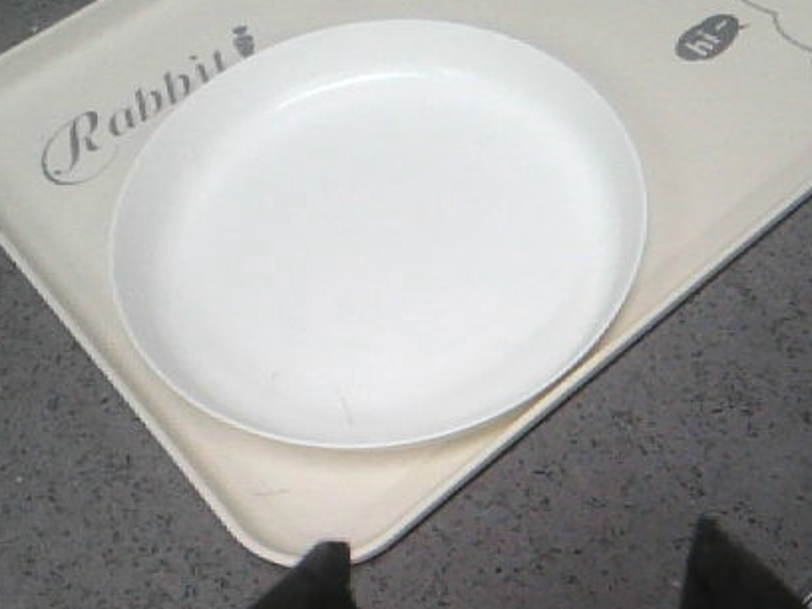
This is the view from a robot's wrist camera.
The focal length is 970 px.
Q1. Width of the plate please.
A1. 18.3 cm

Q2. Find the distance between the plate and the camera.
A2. 35.5 cm

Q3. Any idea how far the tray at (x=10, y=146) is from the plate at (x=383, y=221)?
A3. 15.4 cm

